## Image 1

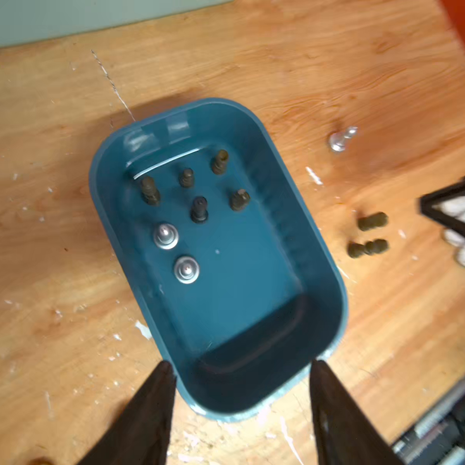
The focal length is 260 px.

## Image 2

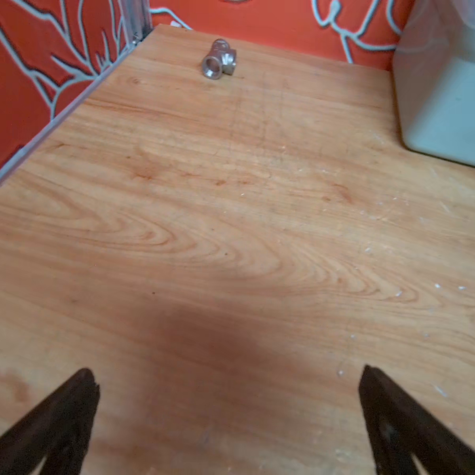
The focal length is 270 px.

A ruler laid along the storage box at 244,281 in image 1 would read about 248 mm.
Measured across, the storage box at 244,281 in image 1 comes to 167 mm.
